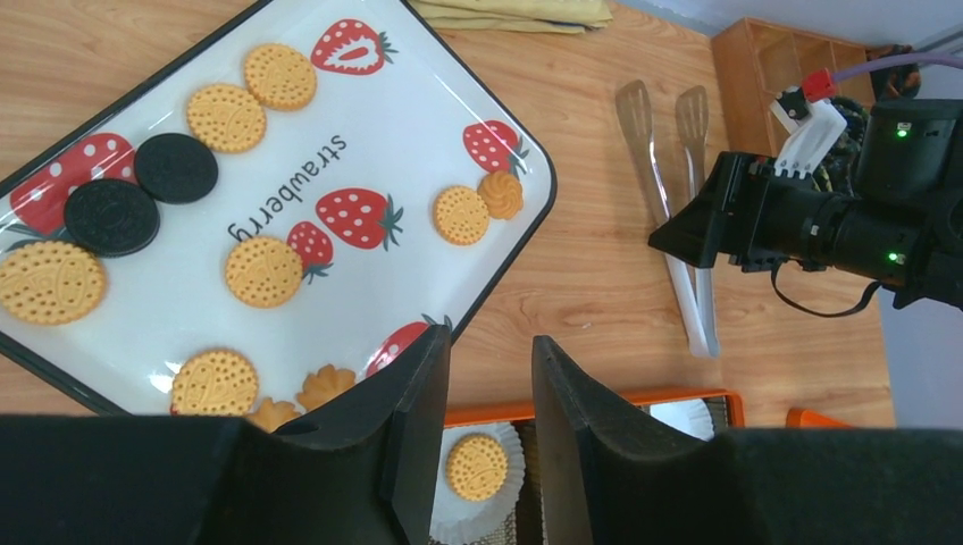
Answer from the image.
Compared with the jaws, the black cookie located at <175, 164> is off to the left.
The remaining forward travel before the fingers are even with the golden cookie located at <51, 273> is nine centimetres.
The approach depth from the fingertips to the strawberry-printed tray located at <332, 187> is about twenty centimetres.
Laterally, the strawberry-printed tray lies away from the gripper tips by twelve centimetres to the left.
